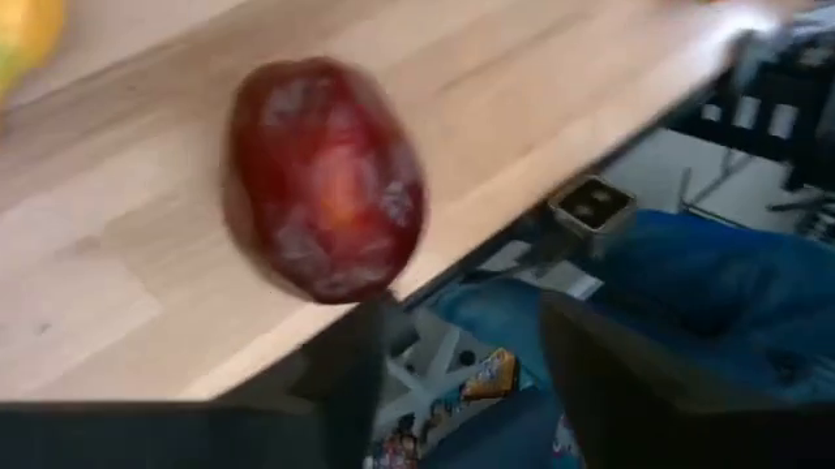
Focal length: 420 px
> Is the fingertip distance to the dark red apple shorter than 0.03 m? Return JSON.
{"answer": false}
